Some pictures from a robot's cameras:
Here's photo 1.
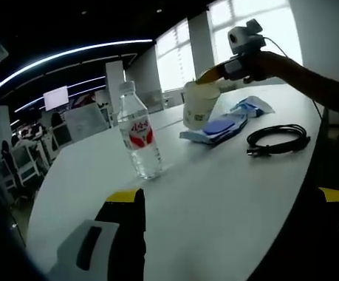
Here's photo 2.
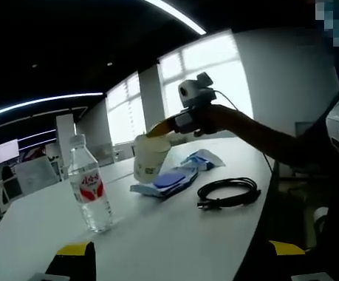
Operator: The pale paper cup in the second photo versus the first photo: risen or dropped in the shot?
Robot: Dropped.
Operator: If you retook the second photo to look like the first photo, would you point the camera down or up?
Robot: Down.
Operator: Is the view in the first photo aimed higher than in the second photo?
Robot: No.
